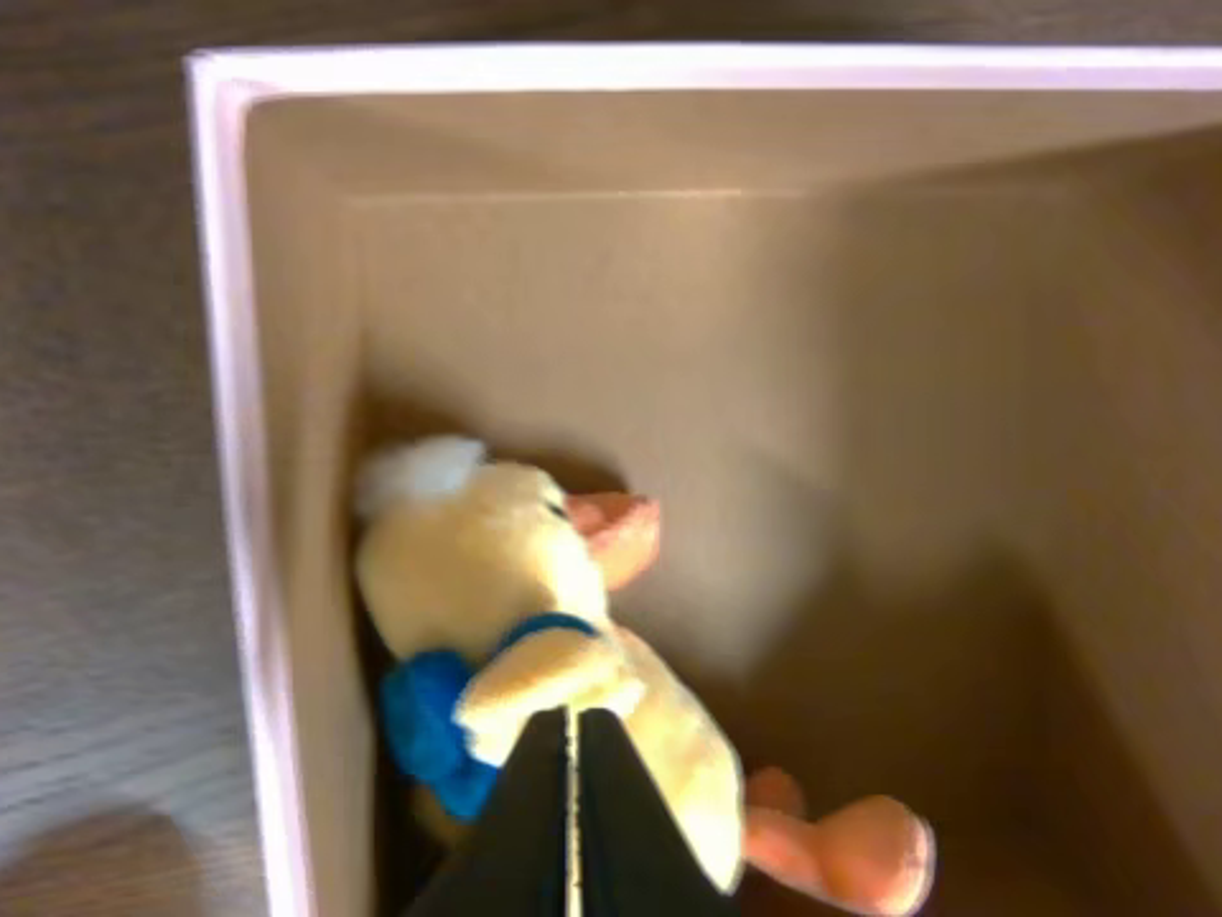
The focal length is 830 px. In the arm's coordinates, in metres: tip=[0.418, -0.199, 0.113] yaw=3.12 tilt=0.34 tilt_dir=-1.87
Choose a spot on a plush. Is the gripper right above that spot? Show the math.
Plush: pixel (495, 556)
Going straight down, the gripper lands at: (542, 587)
Error right in the picture ≈ -0.009 m
Error up in the picture ≈ 0.005 m
Picture right, in the arm's axes = (cos(yaw), sin(yaw)) = (cos(3.12), sin(3.12)) = (-1.000, 0.022)
Picture up, in the arm's axes = (-sin(yaw), cos(yaw)) = (-0.022, -1.000)
Move = error right × picture right + error up × picture up = -0.009 × (-1.000, 0.022) + 0.005 × (-0.022, -1.000) = (0.009, -0.005) m
Goal = tip + move = (0.418, -0.199) + (0.009, -0.005) = (0.427, -0.204) m
Distance to move = √(0.009² + (-0.005)²) = 0.010 m
Lined up (within 0.02 m)? 0.010 < 0.02, so yes
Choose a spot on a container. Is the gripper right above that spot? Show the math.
Container: pixel (943, 301)
Going straight down, the gripper lands at: (542, 587)
Error right in the picture ≈ 0.108 m
Error up in the picture ≈ 0.059 m
Picture right, in the arm's axes = (cos(yaw), sin(yaw)) = (cos(3.12), sin(3.12)) = (-1.000, 0.022)
Picture up, in the arm's axes = (-sin(yaw), cos(yaw)) = (-0.022, -1.000)
Move = error right × picture right + error up × picture up = 0.108 × (-1.000, 0.022) + 0.059 × (-0.022, -1.000) = (-0.109, -0.057) m
Goal = tip + move = (0.418, -0.199) + (-0.109, -0.057) = (0.309, -0.256) m
Distance to move = √((-0.109)² + (-0.057)²) = 0.123 m
Lined up (within 0.02 m)? 0.123 ≥ 0.02, so no
